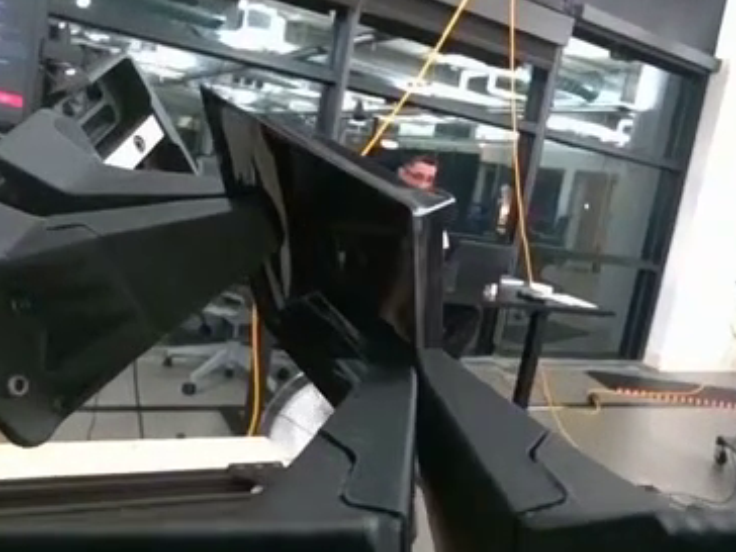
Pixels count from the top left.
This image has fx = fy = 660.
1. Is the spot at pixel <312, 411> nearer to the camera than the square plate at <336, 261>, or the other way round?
The square plate at <336, 261>
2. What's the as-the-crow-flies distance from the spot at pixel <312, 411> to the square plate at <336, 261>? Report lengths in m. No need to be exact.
2.0 m
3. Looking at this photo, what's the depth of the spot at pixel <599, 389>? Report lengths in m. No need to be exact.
4.4 m
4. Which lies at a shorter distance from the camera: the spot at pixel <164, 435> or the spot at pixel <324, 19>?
The spot at pixel <164, 435>
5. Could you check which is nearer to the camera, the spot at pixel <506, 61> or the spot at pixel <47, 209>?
The spot at pixel <47, 209>
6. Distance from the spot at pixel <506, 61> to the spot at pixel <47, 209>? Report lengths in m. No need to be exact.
4.3 m
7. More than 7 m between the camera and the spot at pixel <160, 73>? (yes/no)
No
